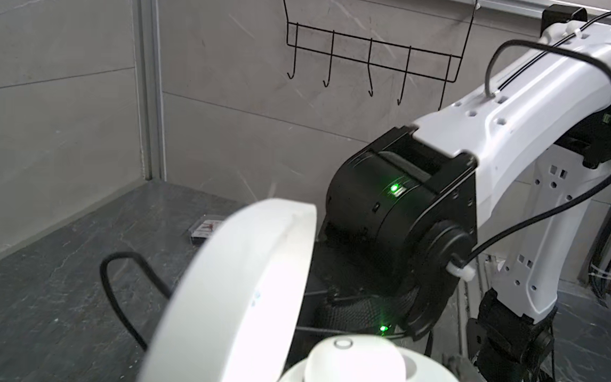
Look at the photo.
Q: depth from camera for the surface at (18, 11)
Give it in metres. No need to be exact.
A: 0.61 metres
Q: Would you say the surface at (327, 148) is behind the surface at (515, 116), depth-wise, from the camera's view? Reply YES or NO.
A: YES
Q: Find the distance between the surface at (261, 39) and the camera. Give it in metres. No need to be exact.
A: 0.75 metres
Q: So how far away from us is the surface at (232, 51) in this picture (metres)? No need to be exact.
A: 0.78 metres
Q: Depth reading at the surface at (47, 40) (metres)? No need to be exact.
A: 0.66 metres
